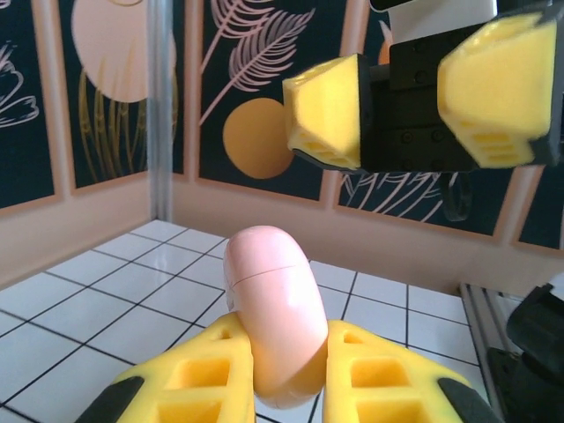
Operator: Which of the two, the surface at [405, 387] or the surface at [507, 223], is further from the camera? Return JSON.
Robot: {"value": "surface at [507, 223]"}
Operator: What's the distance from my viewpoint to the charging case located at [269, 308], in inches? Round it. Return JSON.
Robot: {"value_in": 3}
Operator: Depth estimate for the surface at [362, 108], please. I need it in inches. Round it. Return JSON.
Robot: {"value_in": 7}
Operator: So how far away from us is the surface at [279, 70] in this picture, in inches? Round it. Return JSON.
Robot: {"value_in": 29}
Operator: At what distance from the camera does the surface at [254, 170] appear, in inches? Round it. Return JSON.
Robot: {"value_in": 32}
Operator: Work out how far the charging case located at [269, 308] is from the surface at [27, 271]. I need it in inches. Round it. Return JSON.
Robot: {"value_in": 28}
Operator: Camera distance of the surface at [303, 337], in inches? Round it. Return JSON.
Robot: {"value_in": 3}
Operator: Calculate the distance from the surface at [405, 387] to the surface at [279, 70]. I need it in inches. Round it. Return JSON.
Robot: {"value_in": 29}
